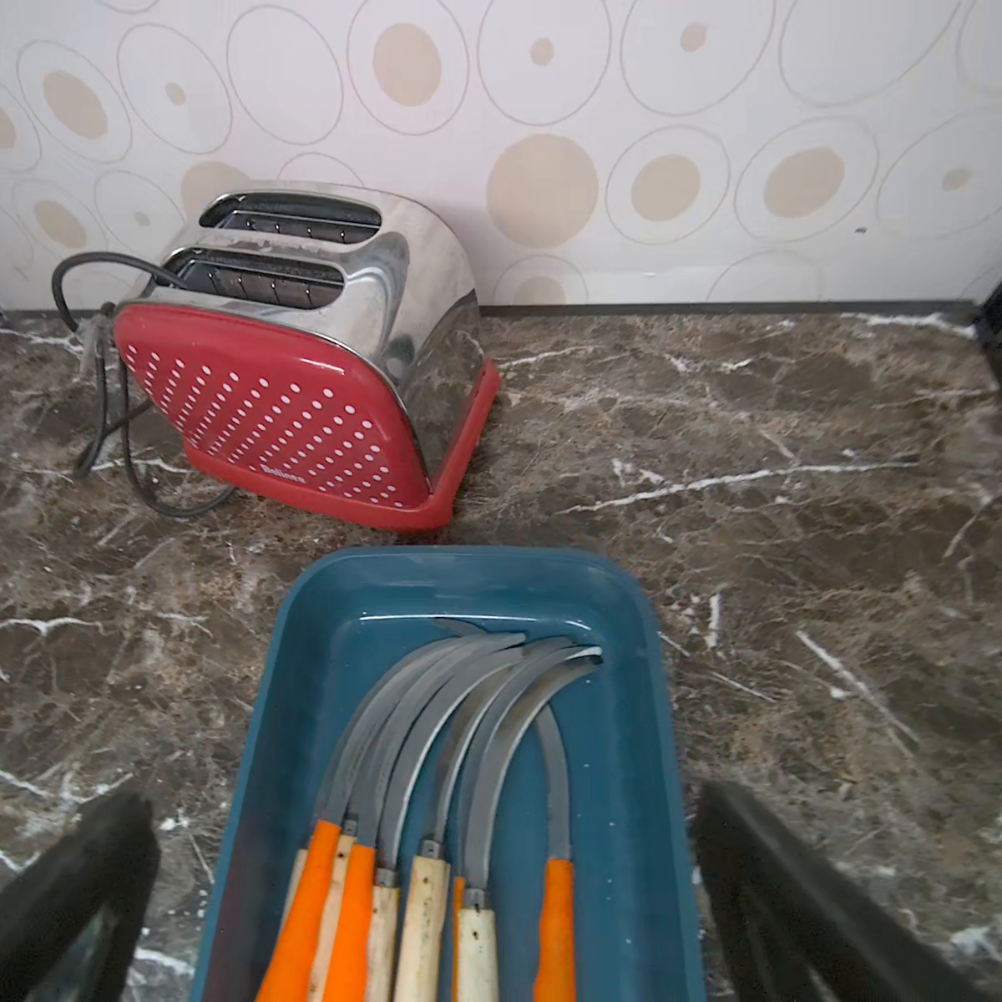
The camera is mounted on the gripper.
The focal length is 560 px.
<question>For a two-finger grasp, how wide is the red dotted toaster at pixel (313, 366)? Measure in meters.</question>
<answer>approximately 0.27 meters</answer>
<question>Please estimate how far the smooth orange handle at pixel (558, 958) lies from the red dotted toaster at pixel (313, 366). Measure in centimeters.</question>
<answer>approximately 35 centimeters</answer>
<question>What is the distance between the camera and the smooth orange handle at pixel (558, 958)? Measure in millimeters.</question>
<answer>approximately 313 millimeters</answer>
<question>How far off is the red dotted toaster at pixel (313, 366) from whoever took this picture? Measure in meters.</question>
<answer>approximately 0.35 meters</answer>
